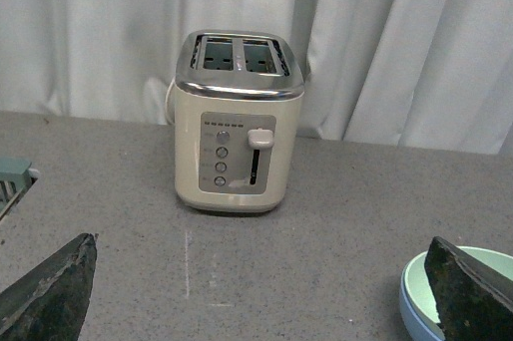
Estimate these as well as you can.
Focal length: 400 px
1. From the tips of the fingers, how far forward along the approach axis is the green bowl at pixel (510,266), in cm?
About 21.8 cm.
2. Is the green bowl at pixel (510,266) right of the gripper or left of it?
Right.
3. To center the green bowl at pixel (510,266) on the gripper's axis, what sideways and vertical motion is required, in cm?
Right: 28.2 cm, then down: 21.1 cm.
